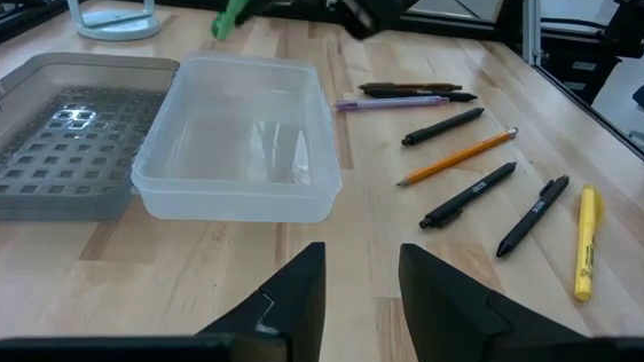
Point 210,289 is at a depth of 22.5 centimetres.
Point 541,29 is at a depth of 69.7 centimetres.
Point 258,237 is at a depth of 26.0 centimetres.
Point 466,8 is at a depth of 75.5 centimetres.
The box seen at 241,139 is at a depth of 34.8 centimetres.
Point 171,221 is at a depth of 26.5 centimetres.
